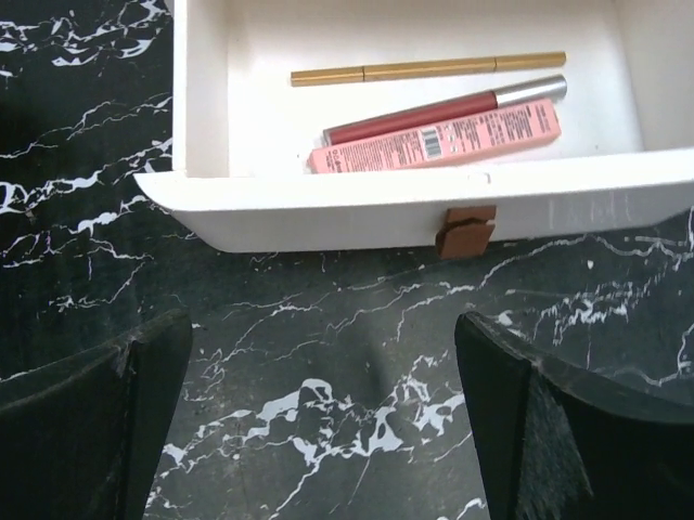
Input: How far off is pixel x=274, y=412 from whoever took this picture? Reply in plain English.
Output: The distance from the camera to pixel x=274, y=412 is 30.7 centimeters.
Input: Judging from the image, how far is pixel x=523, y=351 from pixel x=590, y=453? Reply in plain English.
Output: As the crow flies, pixel x=523, y=351 to pixel x=590, y=453 is 3.6 centimeters.
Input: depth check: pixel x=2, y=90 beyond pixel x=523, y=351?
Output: yes
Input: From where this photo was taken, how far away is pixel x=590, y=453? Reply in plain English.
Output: The distance from the camera to pixel x=590, y=453 is 7.0 centimeters.
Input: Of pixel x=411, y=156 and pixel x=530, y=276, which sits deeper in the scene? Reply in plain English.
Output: Comparing pixel x=530, y=276 and pixel x=411, y=156, the more distant object is pixel x=530, y=276.
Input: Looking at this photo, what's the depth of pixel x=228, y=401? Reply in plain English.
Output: The depth of pixel x=228, y=401 is 30.8 centimeters.
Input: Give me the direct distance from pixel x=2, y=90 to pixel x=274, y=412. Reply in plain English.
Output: A string stretched from pixel x=2, y=90 to pixel x=274, y=412 would measure 32.3 centimeters.
